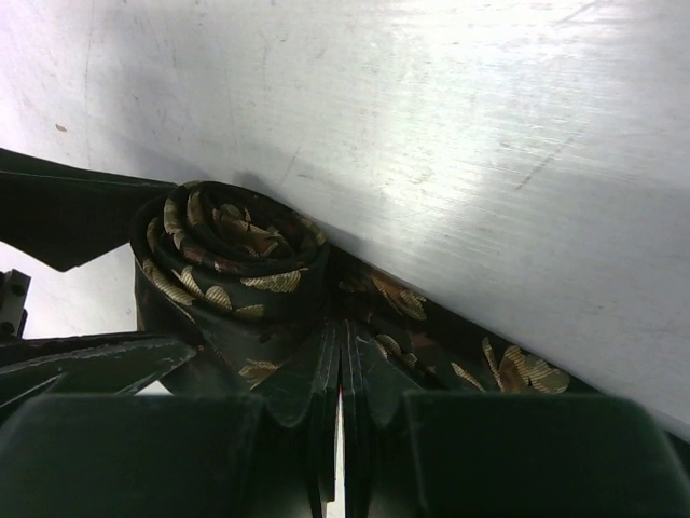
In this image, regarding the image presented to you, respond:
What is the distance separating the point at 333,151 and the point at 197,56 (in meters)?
0.069

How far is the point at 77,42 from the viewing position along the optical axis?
0.671ft

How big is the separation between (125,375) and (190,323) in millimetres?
29

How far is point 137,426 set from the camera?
0.098ft

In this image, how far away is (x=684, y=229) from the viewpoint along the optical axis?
9.7 centimetres

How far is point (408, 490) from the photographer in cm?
3.0

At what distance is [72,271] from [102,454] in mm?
374

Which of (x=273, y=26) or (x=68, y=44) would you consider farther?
(x=68, y=44)

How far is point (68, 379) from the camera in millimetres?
127

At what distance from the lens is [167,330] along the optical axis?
0.464 feet

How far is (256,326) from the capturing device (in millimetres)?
130

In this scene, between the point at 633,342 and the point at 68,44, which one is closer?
the point at 633,342

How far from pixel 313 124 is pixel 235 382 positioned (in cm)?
9.1

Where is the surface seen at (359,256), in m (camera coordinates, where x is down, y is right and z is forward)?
(0.000, 0.006, 0.158)

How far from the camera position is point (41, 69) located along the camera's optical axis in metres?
0.235

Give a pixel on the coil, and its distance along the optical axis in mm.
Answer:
(232, 254), 133 mm

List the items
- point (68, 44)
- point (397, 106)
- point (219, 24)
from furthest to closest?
point (68, 44), point (219, 24), point (397, 106)

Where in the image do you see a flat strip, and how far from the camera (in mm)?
(473, 362), 139 mm

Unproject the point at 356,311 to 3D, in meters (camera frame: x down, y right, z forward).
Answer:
(0.020, 0.005, 0.158)
